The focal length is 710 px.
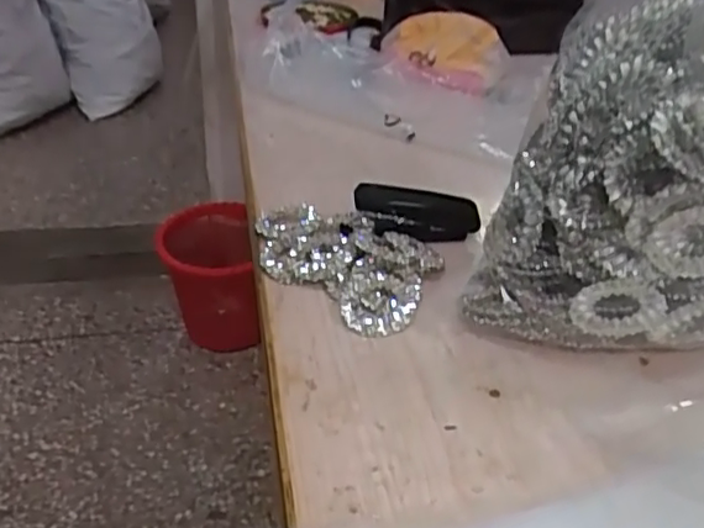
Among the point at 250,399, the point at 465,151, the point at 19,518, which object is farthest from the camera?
the point at 250,399

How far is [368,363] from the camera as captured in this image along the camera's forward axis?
50.4 centimetres

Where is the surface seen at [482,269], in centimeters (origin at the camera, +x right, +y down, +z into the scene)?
(9.9, 0.4, 54.0)

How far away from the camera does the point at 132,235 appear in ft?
5.887

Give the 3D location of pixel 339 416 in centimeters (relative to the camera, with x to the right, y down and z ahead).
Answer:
(-0.8, 10.0, 46.5)

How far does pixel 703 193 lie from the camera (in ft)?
1.332

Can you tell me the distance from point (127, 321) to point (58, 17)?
4.009 feet

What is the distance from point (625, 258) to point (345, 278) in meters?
0.211

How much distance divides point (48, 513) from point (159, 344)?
44.1cm

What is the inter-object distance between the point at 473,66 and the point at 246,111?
0.305 meters

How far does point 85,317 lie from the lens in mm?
1631

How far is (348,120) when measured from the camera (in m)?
0.827

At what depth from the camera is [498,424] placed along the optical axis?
46.4 centimetres

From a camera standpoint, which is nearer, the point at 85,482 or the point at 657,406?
the point at 657,406

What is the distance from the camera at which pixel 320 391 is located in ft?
1.576

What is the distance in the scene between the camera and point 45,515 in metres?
1.219

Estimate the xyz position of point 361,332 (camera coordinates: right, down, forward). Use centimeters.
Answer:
(0.7, 5.1, 53.0)

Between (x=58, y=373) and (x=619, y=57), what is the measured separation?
4.373 ft

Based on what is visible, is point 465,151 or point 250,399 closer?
point 465,151

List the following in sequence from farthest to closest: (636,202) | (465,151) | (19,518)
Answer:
1. (19,518)
2. (465,151)
3. (636,202)

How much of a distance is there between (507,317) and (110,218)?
1.690 metres

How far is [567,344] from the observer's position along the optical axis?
0.516m

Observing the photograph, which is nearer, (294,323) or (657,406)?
(657,406)
